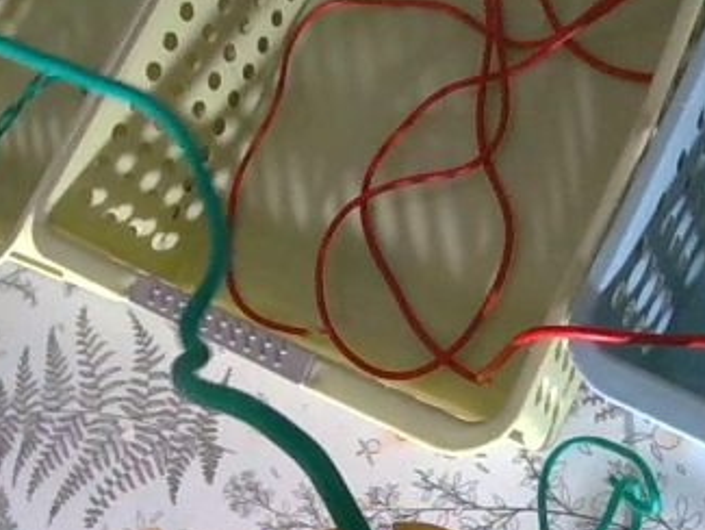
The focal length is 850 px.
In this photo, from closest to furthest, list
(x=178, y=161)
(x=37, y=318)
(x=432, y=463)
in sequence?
(x=432, y=463)
(x=178, y=161)
(x=37, y=318)

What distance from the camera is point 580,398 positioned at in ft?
0.99

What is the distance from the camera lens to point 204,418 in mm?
366

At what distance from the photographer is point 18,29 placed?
20.36 inches

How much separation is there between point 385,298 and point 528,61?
115mm

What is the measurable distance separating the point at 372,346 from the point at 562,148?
109mm

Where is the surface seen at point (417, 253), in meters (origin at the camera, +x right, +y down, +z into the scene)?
(0.027, -0.005, 0.345)

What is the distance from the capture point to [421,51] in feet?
1.24

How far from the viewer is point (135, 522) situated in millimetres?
363

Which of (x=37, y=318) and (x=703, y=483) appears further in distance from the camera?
(x=37, y=318)

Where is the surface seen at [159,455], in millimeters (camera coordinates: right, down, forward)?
(-83, 82, 370)

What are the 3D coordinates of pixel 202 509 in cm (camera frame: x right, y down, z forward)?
(-6.2, 10.0, 35.2)

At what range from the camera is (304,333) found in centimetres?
35.1

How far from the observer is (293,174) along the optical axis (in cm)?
38.6

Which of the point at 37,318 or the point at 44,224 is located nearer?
the point at 44,224

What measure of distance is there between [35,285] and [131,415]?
101 mm

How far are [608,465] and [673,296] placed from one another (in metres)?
0.06

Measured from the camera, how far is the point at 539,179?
0.33m

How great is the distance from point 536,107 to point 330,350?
0.13 metres

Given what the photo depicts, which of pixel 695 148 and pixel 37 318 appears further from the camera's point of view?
pixel 37 318

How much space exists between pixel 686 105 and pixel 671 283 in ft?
0.22

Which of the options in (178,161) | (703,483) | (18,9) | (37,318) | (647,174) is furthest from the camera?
(18,9)

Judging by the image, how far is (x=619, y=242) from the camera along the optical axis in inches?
8.98
